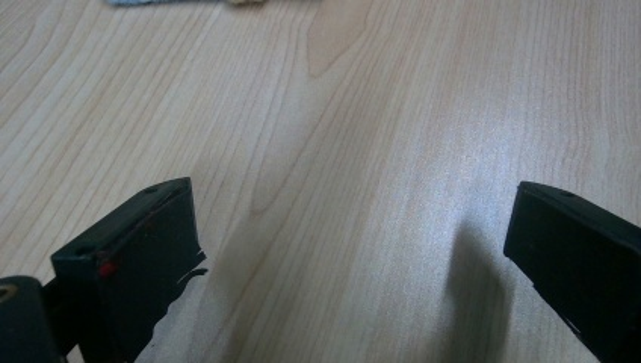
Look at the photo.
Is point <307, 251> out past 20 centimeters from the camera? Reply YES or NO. NO
